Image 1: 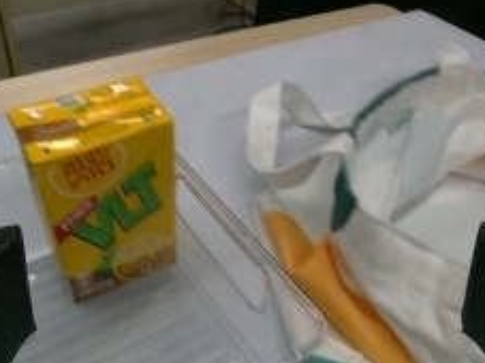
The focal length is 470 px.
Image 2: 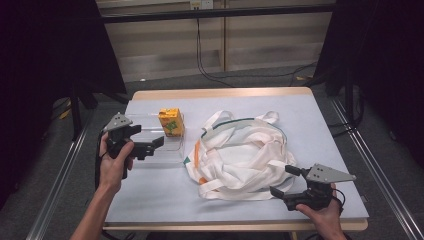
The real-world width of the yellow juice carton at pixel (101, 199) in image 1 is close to 6.4 cm.
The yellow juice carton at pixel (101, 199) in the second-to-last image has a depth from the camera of 21.7 cm.
